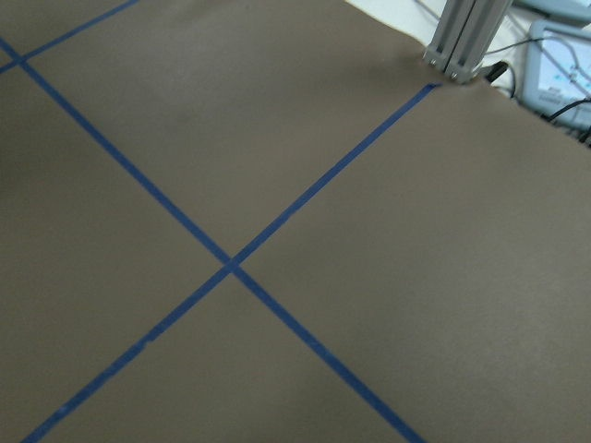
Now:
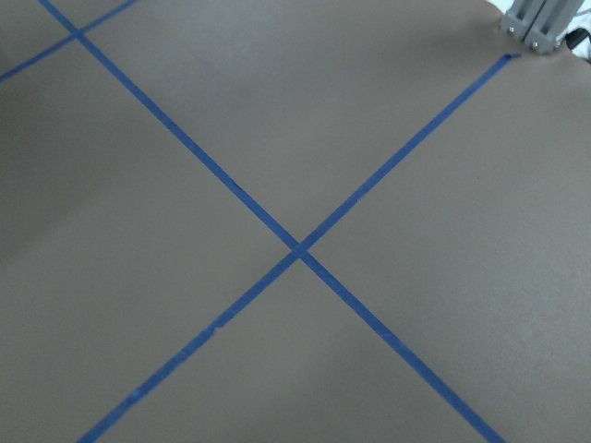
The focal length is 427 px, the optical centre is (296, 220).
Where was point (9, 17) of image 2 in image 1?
out of view
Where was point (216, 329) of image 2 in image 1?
[146, 343]
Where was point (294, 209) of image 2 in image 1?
[227, 227]
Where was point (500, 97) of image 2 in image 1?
[422, 122]
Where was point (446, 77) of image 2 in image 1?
[374, 103]
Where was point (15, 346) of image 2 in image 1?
out of view
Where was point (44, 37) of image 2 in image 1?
out of view
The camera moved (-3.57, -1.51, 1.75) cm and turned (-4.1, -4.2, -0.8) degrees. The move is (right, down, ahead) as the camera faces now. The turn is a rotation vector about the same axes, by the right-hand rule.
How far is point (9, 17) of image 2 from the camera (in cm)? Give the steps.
Match in image 1: out of view, so can't triangulate
Depth by eye ≈ 54.7 cm
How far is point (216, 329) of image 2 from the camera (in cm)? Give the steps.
Match in image 1: (146, 343)
Lens distortion: small
With the camera's turn undone = (146, 343) rotated by (4.1, 4.2, 0.8) degrees = (181, 306)
Parallax in x = 181 − 216 = -35 px
Pixels from centre = 181 − 296 = -115 px
Depth = (focal length × move right − pixels from centre × move ahead) ÷ parallax = (427 × (-3.57) − (-115) × 1.75) ÷ (-35) = (-1524.39 − (-201.25)) ÷ (-35) = -1323.14 ÷ (-35) = 37.8 cm
